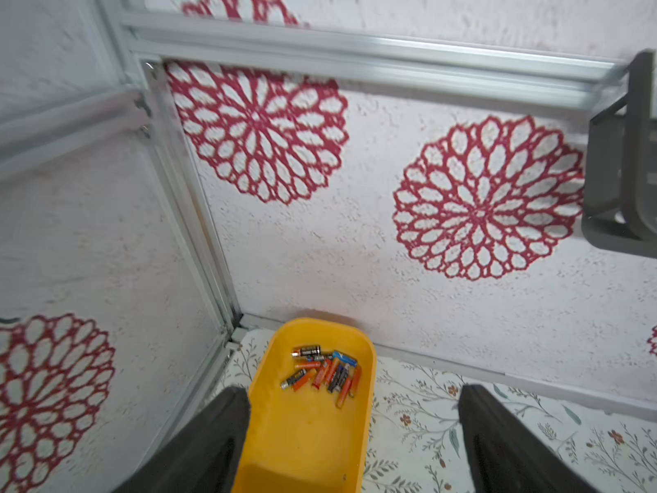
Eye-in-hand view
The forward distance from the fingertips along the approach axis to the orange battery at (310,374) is 24.0 centimeters.
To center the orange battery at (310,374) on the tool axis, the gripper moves 8.0 centimeters left and 28.0 centimeters down.
